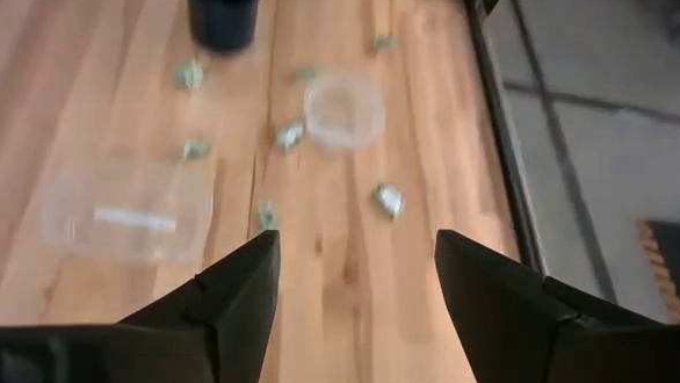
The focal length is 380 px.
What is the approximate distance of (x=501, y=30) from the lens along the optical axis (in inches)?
83.27

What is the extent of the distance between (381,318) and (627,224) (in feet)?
6.24

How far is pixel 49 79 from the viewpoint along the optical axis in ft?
1.43

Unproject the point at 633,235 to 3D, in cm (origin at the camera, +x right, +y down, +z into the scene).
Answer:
(137.4, 20.4, 180.3)

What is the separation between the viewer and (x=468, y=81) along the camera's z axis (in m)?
0.63

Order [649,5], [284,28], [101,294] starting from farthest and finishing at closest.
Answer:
[649,5]
[284,28]
[101,294]

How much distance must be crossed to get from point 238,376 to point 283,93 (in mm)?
480

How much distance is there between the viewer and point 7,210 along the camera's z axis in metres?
0.37

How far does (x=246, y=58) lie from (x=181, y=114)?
127mm

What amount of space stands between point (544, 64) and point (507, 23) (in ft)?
1.02

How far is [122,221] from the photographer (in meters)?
0.40

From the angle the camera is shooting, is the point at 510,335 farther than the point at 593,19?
No

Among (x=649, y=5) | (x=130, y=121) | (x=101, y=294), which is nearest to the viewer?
(x=101, y=294)

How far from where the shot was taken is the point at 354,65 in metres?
0.57

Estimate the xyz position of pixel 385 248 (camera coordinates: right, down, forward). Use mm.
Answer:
(57, 71, 475)

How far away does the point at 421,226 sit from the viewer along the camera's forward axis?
50.0cm

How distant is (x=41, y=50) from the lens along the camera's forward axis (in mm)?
447

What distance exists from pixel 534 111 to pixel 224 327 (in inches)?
85.51

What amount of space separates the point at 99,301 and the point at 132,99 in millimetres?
238

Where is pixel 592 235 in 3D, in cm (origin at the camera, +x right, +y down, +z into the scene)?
(114.9, 19.8, 174.9)

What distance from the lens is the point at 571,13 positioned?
7.610ft

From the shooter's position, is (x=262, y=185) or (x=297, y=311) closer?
(x=297, y=311)

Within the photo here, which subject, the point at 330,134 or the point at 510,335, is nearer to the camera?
the point at 510,335
